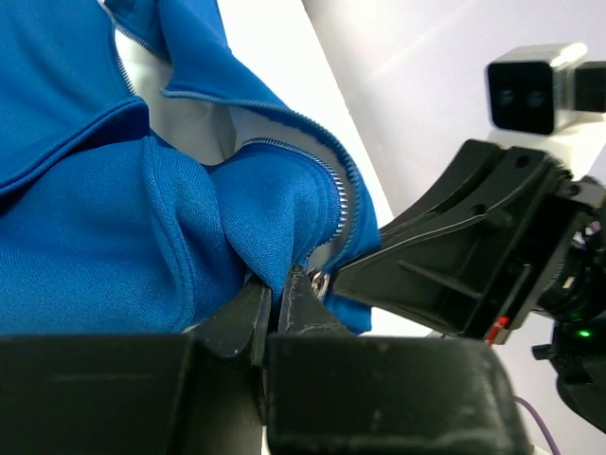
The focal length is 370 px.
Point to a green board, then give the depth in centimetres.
No green board in view, so I can't say.
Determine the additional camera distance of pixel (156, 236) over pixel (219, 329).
About 4.1 cm
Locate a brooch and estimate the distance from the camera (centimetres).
There isn't a brooch in this view.
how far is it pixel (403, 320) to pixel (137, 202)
About 51.4 cm
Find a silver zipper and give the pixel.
(341, 204)
